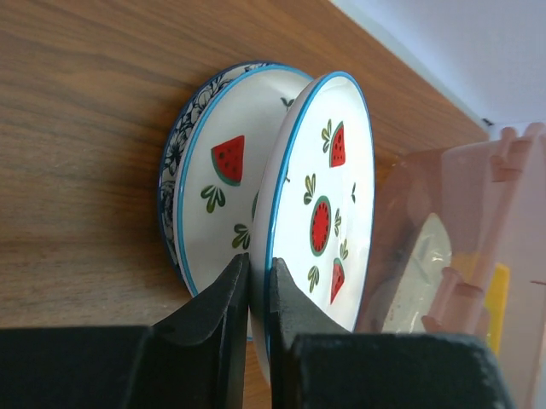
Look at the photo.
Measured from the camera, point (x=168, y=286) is 24.2 cm away.
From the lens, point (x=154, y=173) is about 23.0 cm away.
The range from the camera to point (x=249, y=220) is 24.3 cm.
